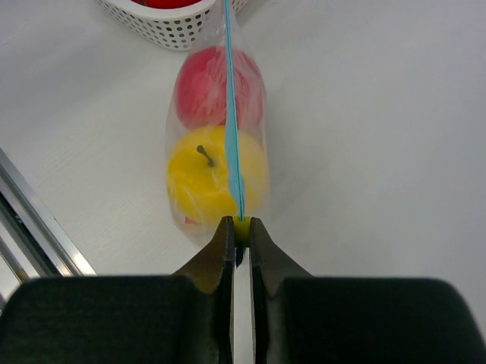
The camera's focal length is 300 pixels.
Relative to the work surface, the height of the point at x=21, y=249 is 0 millimetres.
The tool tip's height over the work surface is 182 millimetres.
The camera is 331 millimetres above the work surface.
